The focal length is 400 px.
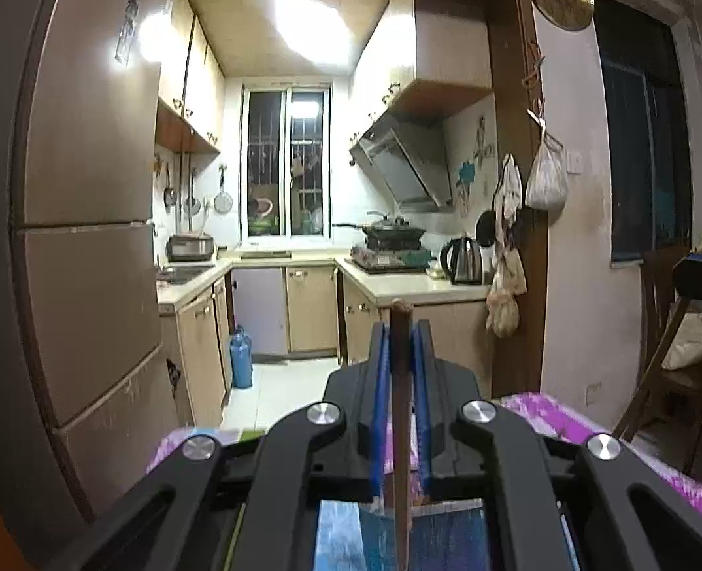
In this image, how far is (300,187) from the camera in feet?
11.230

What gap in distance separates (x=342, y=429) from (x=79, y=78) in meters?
0.829

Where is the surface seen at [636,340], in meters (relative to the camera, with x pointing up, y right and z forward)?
(-0.295, 1.291, 1.497)

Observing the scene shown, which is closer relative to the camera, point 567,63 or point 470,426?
point 470,426

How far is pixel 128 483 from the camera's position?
72.5cm

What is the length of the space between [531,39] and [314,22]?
1.493 metres

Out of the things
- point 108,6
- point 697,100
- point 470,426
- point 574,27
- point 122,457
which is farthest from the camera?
point 697,100

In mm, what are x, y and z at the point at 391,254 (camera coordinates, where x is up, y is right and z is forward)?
(163, 217, 2126)

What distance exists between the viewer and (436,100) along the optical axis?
1.740 meters

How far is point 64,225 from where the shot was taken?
59.8 centimetres

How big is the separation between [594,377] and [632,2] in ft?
6.364

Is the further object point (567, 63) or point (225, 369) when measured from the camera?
point (225, 369)

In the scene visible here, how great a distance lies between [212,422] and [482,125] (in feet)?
6.343

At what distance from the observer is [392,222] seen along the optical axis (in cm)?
234.3

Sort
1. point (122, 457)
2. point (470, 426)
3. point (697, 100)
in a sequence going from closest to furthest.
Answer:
point (470, 426) < point (122, 457) < point (697, 100)

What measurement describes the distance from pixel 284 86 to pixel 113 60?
109.82 inches

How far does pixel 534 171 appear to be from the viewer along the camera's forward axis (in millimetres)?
1239

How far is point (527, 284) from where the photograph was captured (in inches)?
55.65

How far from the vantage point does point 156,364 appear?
1014 millimetres

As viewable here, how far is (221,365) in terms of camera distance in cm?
221.4

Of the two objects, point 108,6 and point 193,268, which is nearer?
point 108,6

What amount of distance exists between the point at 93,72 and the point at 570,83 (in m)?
1.580

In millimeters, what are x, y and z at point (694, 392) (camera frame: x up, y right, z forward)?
(-497, 1357, 1141)
